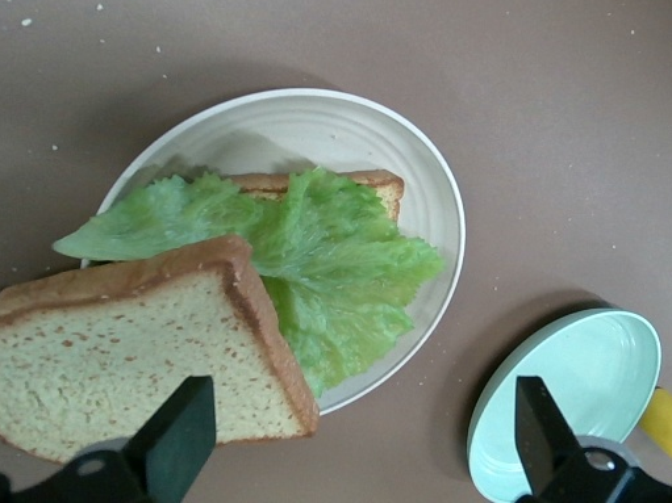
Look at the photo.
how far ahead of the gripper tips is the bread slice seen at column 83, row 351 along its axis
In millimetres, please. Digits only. 48
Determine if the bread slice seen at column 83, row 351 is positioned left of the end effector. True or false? true
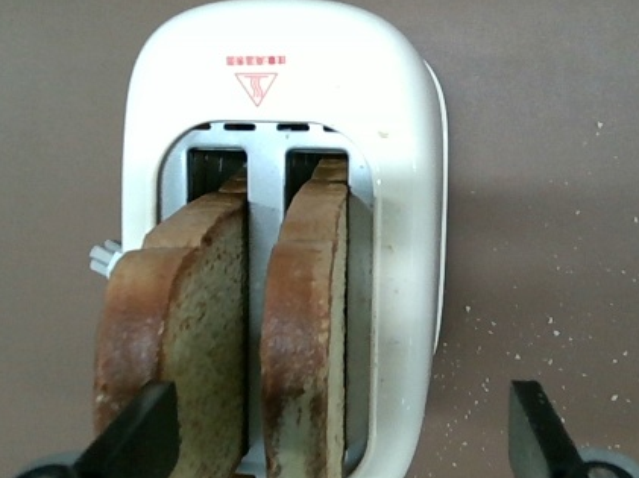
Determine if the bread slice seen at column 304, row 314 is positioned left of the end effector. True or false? true
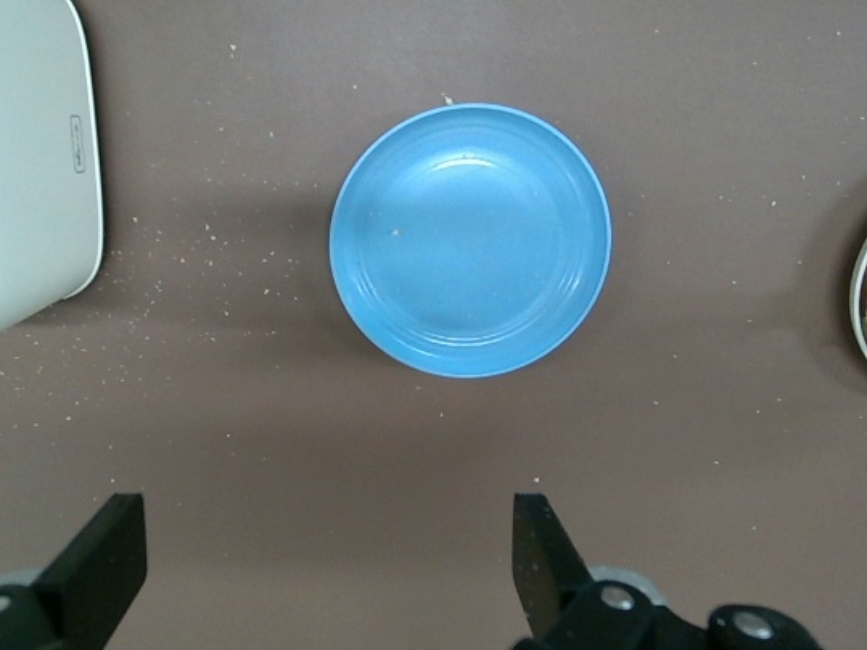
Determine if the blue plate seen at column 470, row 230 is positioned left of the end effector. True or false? false
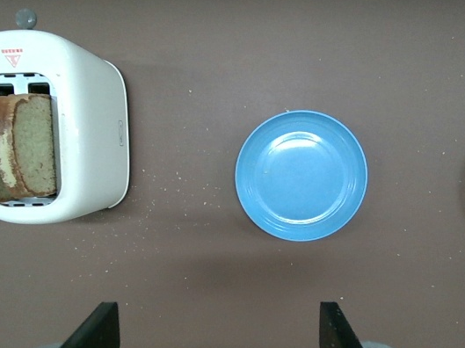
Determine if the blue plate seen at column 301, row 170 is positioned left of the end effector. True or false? false
